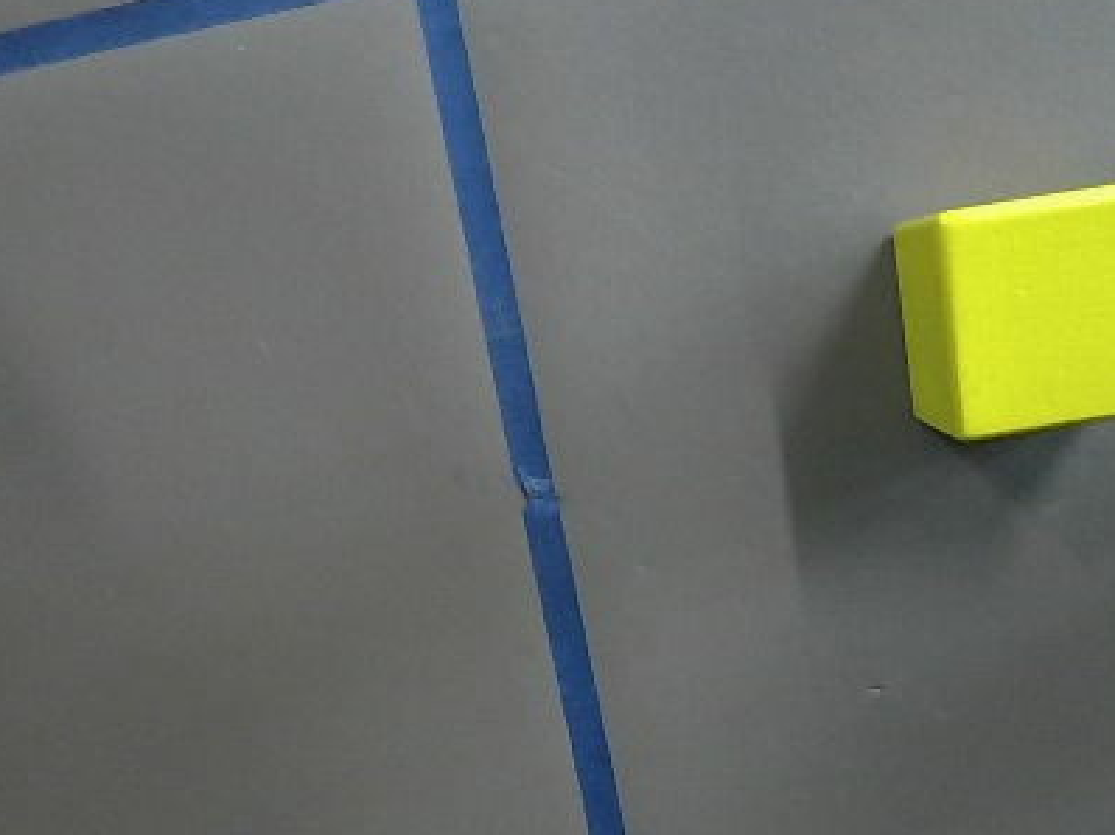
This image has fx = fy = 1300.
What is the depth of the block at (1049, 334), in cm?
27.5
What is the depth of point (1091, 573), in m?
0.332
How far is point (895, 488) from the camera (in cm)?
33.1
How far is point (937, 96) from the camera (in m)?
0.315
